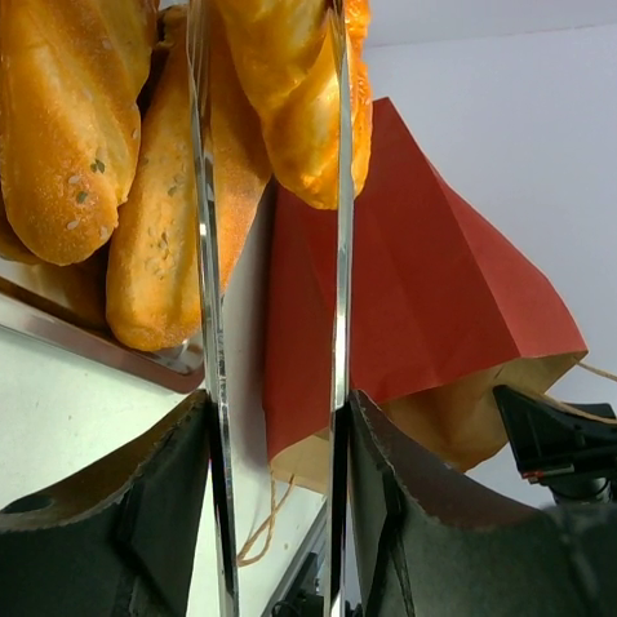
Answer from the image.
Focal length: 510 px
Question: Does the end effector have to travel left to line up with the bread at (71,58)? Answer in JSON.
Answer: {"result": true}

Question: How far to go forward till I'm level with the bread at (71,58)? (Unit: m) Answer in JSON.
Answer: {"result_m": 0.102}

